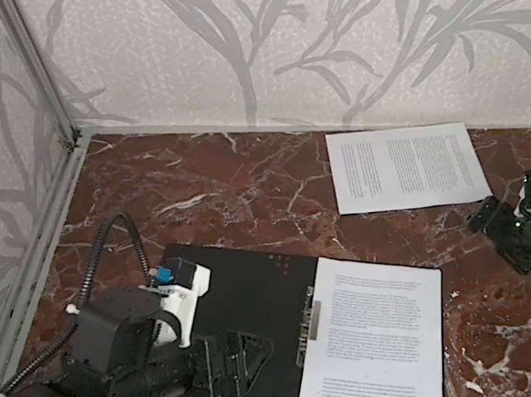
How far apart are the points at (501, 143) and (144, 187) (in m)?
0.732
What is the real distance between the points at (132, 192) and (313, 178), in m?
0.353
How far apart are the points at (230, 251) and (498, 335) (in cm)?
48.2
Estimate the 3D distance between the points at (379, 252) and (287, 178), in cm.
24.2
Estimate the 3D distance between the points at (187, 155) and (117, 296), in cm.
68.0
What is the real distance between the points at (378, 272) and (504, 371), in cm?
25.5
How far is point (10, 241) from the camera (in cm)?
106.5
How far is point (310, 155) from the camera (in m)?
1.204
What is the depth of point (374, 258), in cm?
104.5
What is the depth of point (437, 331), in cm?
94.4
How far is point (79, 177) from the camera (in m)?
1.167
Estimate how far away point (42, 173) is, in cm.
118.7
